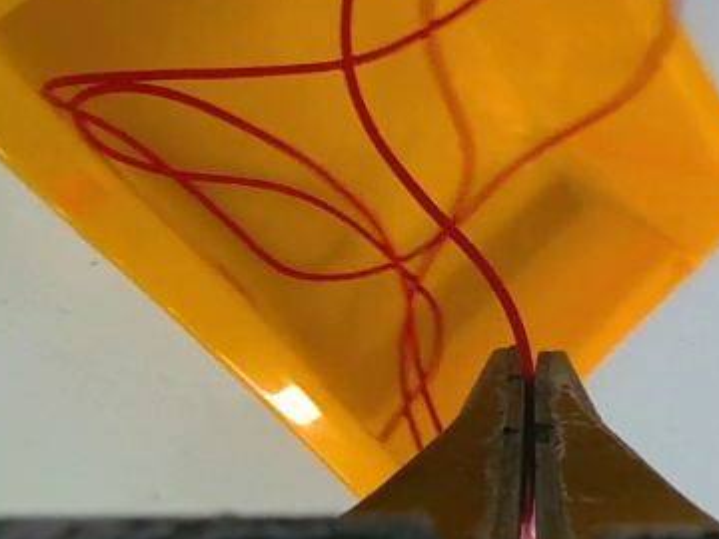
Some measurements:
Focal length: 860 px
Q: How far is the point at (x=476, y=94) to the point at (x=306, y=246)?
A: 124 mm
B: 63 mm
A: B
Q: Let me know the depth of the point at (x=118, y=180).
A: 143 mm
B: 532 mm
C: 276 mm
A: A
Q: Where along the depth axis is the point at (x=490, y=132), counting from the camera?
A: 246 mm
B: 1372 mm
C: 774 mm
D: 436 mm
A: A
Q: which is deeper the point at (x=648, y=144) or the point at (x=442, y=390)
A: the point at (x=442, y=390)
B: the point at (x=648, y=144)
A: A
Q: Report the depth value at the point at (x=306, y=246).
A: 236 mm
B: 1003 mm
C: 486 mm
A: A
Q: In this picture, how far from the camera is the point at (x=476, y=94)?
A: 369 mm
B: 240 mm
A: B
